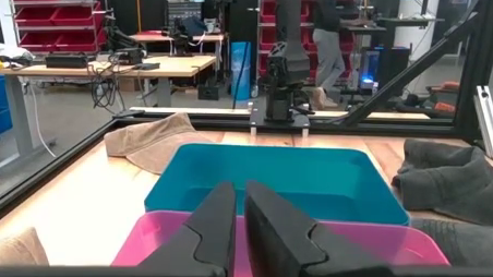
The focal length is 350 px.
the pink tray at (397, 243) left-right relation to gripper:
Right
the pink tray at (397, 243) depth from viewpoint:
29.9 cm
tool-frame up/down offset to the pink tray at (397, 243):
Down 13.2 cm
